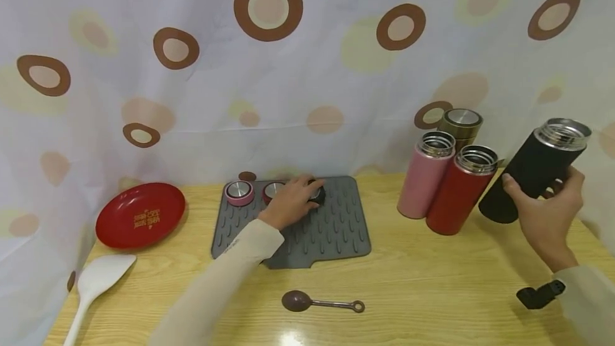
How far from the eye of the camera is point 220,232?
643mm

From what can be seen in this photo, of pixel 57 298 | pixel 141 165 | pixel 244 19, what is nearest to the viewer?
pixel 244 19

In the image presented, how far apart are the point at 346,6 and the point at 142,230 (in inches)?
24.67

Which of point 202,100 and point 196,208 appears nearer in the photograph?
point 202,100

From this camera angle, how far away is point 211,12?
44.7cm

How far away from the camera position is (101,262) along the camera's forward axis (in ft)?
1.923

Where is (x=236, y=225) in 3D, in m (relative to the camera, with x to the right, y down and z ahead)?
(-0.154, 0.125, 0.654)

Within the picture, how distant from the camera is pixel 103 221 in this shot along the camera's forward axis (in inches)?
25.18

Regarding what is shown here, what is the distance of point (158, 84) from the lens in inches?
20.65

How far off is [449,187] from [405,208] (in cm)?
12.6

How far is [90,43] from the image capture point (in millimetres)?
457

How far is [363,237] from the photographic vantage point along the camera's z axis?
62.8cm

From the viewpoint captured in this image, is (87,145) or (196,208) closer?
(87,145)

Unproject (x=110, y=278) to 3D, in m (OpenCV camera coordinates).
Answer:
(-0.370, 0.220, 0.550)

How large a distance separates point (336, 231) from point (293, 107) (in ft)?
0.944

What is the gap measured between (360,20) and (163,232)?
1.947ft

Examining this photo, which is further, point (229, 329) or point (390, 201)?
point (390, 201)

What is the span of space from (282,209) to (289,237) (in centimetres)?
10.4

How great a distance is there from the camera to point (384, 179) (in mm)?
766

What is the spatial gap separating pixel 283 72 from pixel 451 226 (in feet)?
1.448

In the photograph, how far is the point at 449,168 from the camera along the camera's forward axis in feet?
1.779

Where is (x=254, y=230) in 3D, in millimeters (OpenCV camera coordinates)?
(-87, 103, 496)

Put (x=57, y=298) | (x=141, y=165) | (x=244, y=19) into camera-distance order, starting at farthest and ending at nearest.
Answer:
(x=141, y=165) > (x=57, y=298) > (x=244, y=19)
